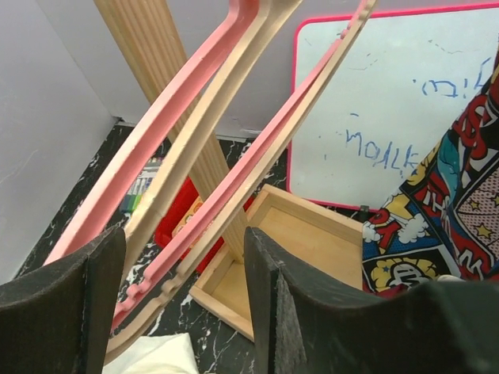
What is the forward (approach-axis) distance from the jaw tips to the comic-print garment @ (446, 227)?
15.4 cm
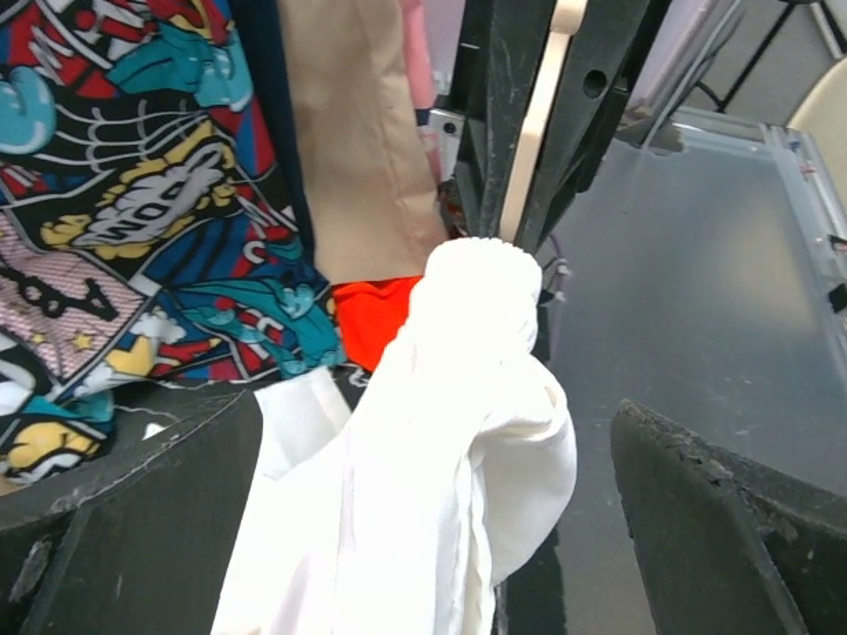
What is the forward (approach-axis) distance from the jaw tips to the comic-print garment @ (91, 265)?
26.2 cm
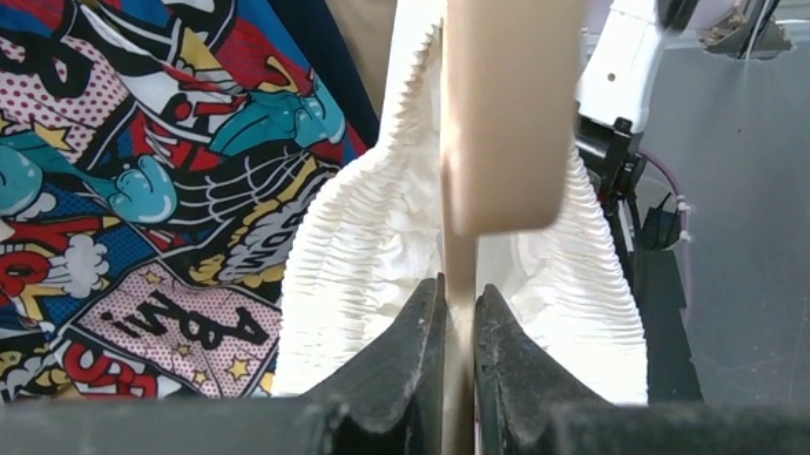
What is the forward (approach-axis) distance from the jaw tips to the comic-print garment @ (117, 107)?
18.0 cm
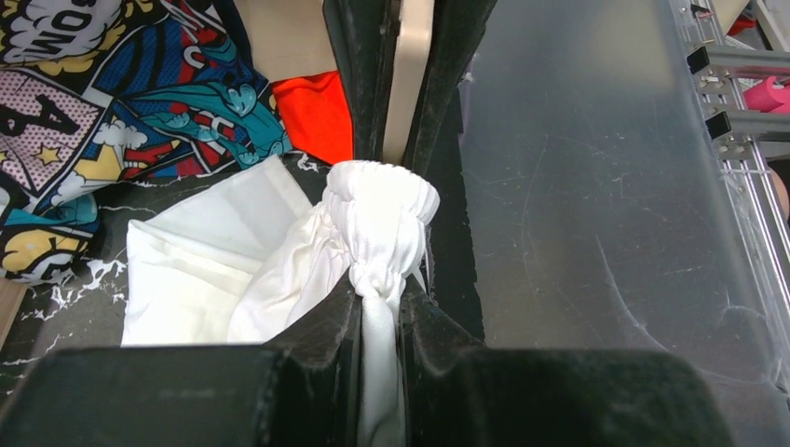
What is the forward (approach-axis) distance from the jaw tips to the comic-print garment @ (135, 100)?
25.7 cm
